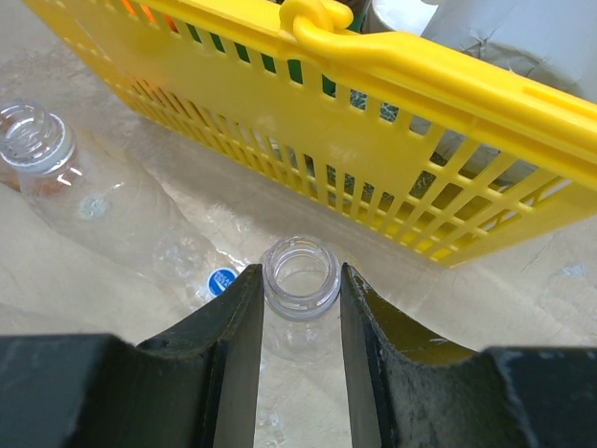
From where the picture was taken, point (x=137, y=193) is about 0.23 meters away.
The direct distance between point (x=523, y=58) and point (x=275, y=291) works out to 0.15 meters.
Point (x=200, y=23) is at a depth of 0.16 meters.
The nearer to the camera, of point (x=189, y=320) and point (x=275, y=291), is point (x=189, y=320).
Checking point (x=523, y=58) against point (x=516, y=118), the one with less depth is point (x=516, y=118).
